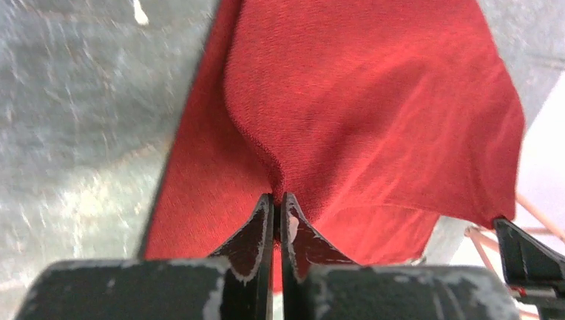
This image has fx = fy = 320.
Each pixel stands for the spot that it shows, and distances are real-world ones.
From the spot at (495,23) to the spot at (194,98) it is 351 mm.
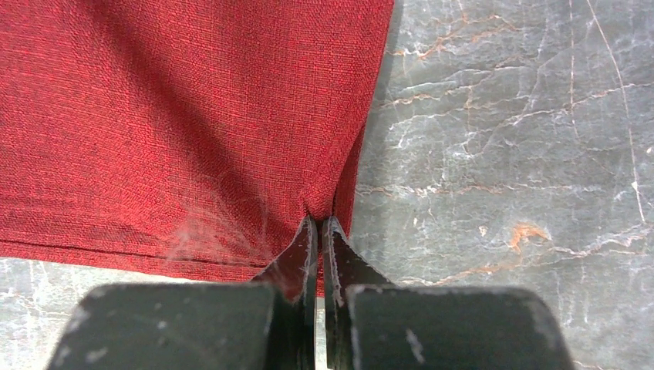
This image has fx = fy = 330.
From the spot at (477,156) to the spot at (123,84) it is 157 mm.
